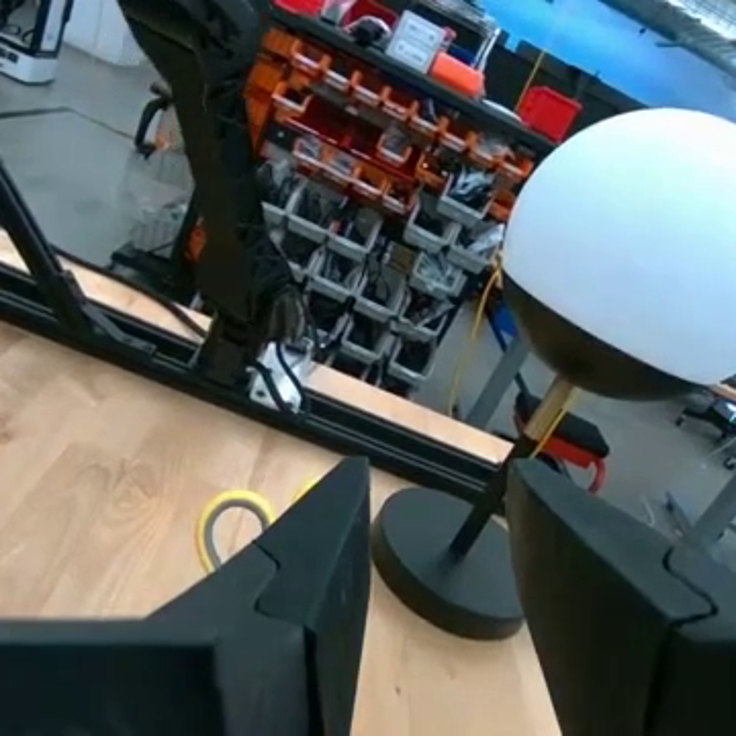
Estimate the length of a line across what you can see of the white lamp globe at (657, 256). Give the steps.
True size ≈ 18.0 cm
Endpoints: (622, 114), (690, 384)
Apparent size = sqrt((690 - 622)^2 + (384 - 114)^2) = 278 px
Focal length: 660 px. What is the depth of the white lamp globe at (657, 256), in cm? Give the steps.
Depth = focal length * true size / apparent size = 660 * 18.0 / 278 = 42.7 cm
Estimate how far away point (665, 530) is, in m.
2.960
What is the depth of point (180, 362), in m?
0.643
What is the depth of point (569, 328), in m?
0.422
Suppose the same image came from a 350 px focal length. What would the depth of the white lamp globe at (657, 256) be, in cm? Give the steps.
Depth = focal length * true size / apparent size = 350 * 18.0 / 278 = 22.7 cm
